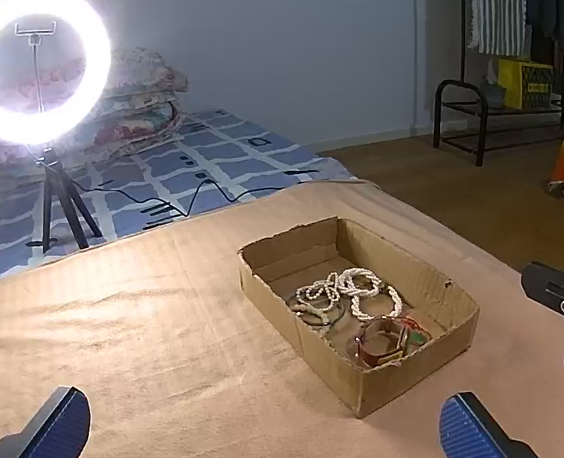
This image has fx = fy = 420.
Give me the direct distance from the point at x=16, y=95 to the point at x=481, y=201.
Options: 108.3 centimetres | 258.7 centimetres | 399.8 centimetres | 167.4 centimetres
167.4 centimetres
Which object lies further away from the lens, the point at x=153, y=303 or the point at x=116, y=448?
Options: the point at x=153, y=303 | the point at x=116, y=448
the point at x=153, y=303
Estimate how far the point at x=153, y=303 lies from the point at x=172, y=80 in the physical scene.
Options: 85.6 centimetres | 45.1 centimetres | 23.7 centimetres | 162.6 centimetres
85.6 centimetres
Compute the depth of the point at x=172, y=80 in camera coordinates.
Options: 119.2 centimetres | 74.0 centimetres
119.2 centimetres
